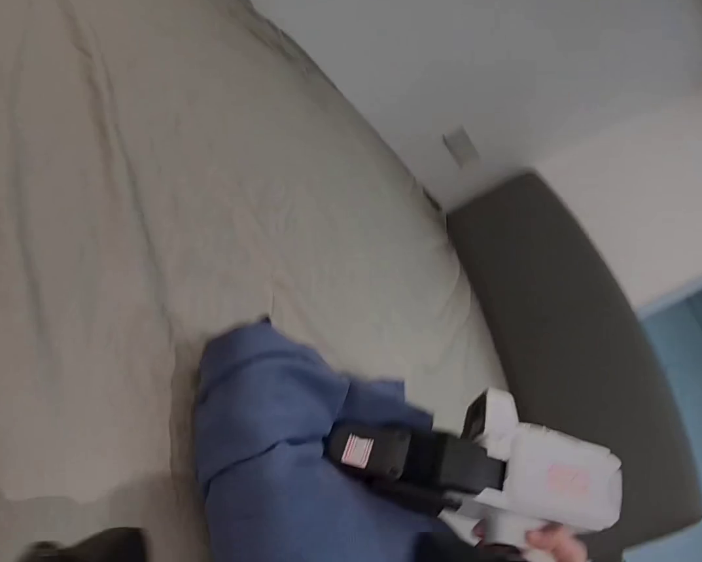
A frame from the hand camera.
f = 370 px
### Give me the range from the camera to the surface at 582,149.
It's roughly 59.0 in from the lens.

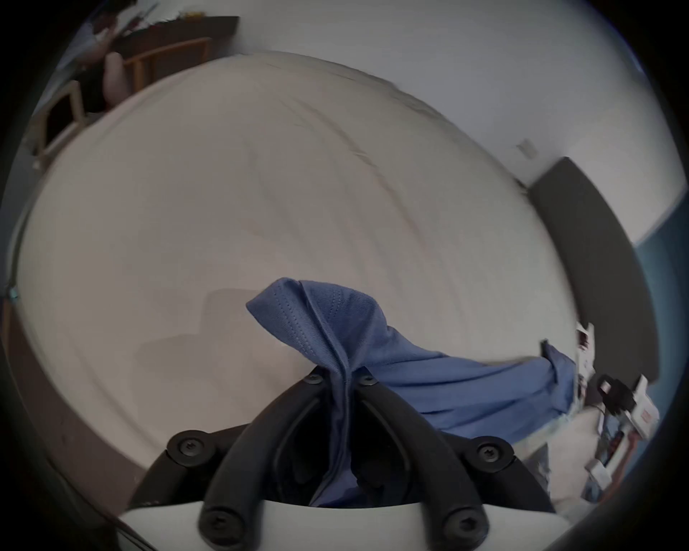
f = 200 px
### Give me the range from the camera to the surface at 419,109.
It's roughly 22.5 in from the lens.

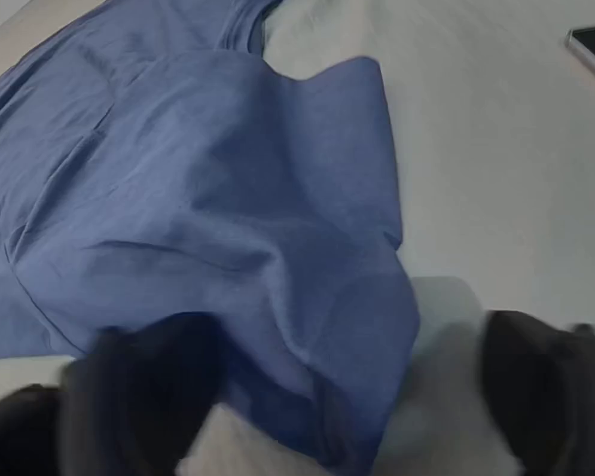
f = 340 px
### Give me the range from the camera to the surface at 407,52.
It's roughly 7.0 in from the lens.

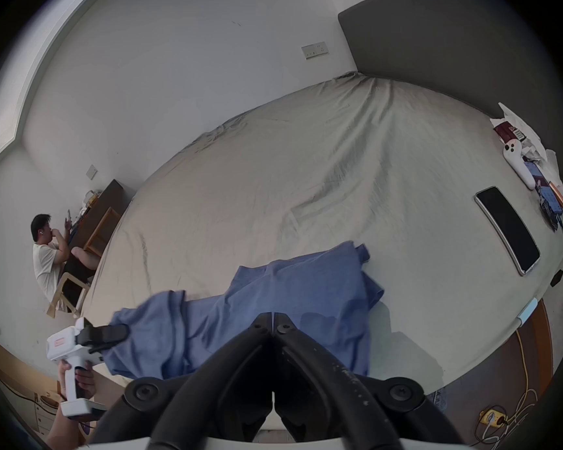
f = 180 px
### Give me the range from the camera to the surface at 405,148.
It's roughly 12.9 in from the lens.

